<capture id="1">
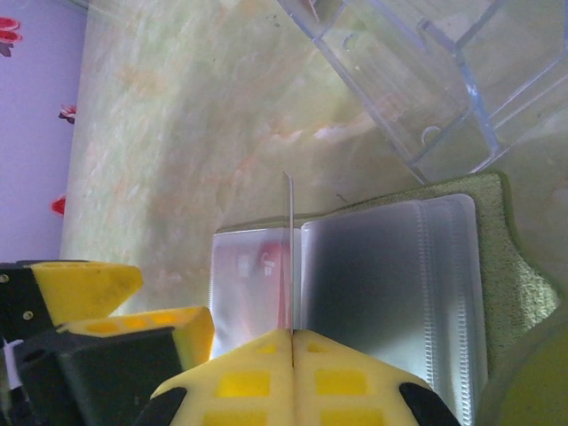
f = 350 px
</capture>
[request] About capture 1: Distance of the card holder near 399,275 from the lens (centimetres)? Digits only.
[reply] 10.9
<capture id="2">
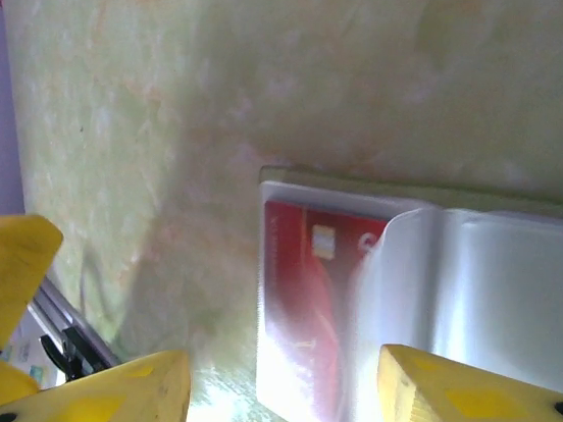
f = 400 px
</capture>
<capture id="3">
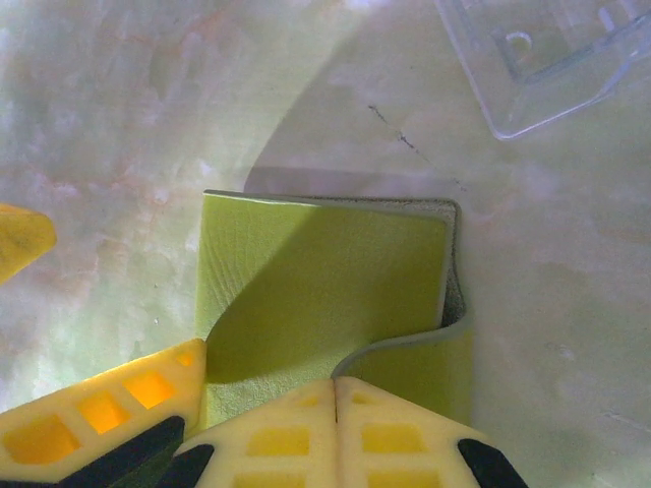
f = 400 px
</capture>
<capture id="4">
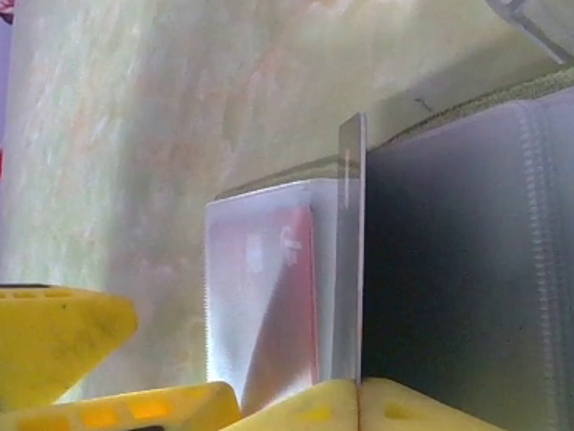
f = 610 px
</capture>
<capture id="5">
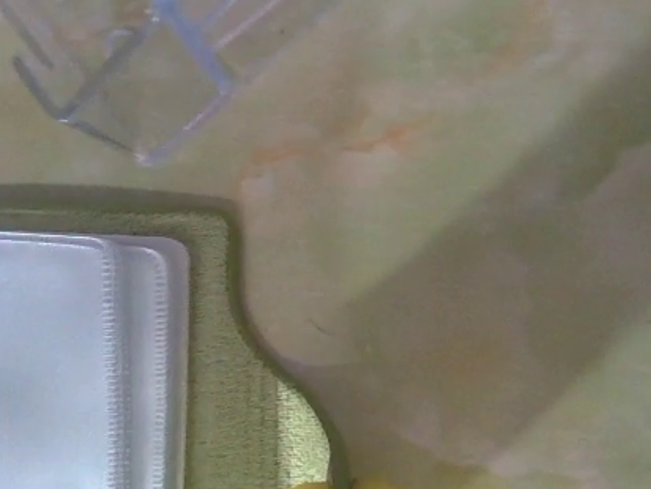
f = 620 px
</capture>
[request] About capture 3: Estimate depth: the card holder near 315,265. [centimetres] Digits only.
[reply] 10.2
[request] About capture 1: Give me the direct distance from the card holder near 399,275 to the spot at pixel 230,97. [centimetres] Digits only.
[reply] 16.1
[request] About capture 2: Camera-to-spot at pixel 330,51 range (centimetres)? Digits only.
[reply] 13.7
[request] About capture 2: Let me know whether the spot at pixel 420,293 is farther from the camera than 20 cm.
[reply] no
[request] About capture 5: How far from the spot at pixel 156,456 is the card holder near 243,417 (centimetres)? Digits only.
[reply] 1.9
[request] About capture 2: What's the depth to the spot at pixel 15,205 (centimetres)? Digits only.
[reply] 52.1
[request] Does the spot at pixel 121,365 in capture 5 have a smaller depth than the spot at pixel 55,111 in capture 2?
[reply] yes
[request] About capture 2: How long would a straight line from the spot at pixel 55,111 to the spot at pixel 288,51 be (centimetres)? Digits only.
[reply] 26.8
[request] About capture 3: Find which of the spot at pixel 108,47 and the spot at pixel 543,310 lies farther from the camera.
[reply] spot at pixel 108,47
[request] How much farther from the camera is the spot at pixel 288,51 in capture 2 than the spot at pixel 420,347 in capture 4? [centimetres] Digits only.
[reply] 3.2
